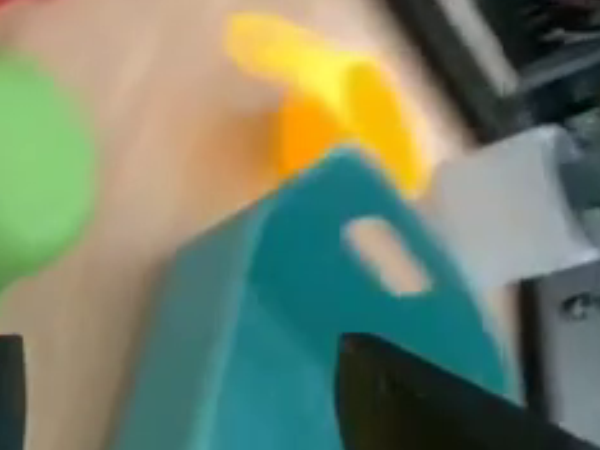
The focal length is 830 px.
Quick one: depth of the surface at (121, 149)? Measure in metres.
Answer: 0.310
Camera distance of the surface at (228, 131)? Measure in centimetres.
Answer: 38.4
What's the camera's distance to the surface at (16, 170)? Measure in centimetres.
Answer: 20.6
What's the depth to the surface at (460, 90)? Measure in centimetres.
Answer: 68.1
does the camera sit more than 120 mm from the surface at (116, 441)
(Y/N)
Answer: Y
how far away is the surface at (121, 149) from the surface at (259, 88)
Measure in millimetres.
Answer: 128
